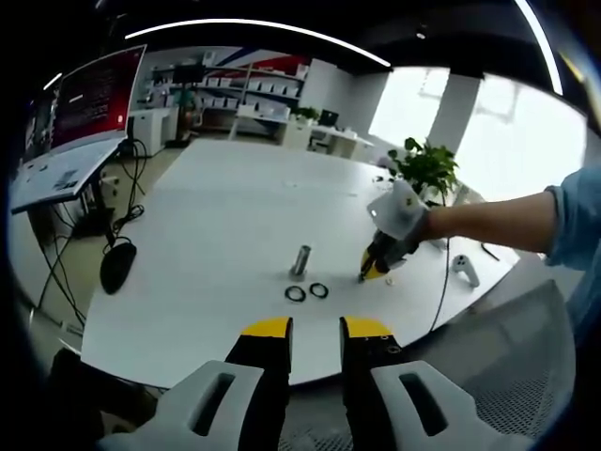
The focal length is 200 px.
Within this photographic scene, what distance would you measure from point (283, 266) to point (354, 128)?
5.09 meters

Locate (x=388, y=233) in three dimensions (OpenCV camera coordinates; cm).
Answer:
(10.8, 0.8, 27.1)

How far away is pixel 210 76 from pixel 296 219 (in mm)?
5869

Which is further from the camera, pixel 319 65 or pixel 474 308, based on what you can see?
pixel 319 65

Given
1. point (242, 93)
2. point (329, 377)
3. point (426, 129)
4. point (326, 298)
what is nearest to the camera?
point (329, 377)

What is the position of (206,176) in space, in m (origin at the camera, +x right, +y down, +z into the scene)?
(-0.366, -0.178, 0.593)

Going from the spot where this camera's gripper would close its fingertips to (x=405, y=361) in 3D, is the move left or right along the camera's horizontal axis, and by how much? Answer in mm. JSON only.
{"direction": "right", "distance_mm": 39}

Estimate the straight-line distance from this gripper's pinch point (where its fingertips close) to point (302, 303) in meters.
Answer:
0.21

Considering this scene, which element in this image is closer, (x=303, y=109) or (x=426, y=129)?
(x=426, y=129)

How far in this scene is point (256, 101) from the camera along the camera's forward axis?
4.39 metres

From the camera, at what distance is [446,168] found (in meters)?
0.85

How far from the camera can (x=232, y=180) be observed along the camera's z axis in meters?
0.61

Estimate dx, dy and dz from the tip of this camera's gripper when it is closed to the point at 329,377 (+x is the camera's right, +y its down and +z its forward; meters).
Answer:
(0.025, 0.157, 0.095)

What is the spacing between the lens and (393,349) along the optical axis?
0.07m

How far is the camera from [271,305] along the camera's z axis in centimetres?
29.7

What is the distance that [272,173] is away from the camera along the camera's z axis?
74.7 centimetres

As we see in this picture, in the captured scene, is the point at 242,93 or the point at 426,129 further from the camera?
the point at 242,93

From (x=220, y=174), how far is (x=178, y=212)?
0.27 metres

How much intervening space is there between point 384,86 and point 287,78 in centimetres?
260.2

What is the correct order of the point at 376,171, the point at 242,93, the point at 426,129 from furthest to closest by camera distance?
the point at 242,93, the point at 426,129, the point at 376,171

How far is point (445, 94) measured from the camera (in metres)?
2.05

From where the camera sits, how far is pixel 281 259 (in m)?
0.39

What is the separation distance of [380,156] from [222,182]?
3.76 m

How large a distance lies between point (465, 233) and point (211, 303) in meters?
0.42

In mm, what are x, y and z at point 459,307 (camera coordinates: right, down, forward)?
(388, 210, 390)

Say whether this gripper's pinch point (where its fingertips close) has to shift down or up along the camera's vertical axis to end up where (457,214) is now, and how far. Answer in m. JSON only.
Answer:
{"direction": "up", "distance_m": 0.072}

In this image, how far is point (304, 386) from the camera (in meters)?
0.20
